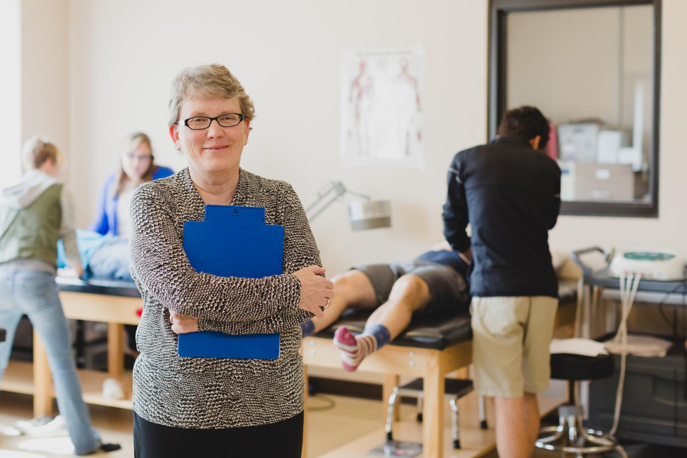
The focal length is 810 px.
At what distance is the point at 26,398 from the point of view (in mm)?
4229

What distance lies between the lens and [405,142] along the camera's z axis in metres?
4.14

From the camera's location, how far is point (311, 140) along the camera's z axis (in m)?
4.33

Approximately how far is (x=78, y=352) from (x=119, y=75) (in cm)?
163

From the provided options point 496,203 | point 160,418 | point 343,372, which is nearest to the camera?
point 160,418

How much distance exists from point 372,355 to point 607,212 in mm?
1546

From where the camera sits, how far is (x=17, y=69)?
4600mm

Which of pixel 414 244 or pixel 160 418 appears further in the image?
pixel 414 244

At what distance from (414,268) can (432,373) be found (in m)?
0.76

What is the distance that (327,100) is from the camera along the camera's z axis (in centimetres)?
429

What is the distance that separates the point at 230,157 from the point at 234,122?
0.22 ft

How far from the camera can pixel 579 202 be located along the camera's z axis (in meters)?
3.87

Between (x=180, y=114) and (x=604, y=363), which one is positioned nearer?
(x=180, y=114)

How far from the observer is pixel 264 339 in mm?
1403

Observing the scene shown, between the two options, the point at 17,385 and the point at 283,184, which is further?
the point at 17,385

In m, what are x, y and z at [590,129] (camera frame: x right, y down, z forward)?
(1.21, -0.49, 3.95)

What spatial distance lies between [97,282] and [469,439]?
1728mm

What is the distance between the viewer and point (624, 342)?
332 centimetres

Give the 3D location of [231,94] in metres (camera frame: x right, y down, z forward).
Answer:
(-0.20, -0.24, 1.44)

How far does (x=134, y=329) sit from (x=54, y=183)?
1.37 m

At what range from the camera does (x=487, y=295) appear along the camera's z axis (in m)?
2.85

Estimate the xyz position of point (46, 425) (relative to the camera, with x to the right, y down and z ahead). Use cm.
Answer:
(-130, 86, 357)

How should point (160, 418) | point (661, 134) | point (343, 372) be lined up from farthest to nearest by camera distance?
1. point (343, 372)
2. point (661, 134)
3. point (160, 418)
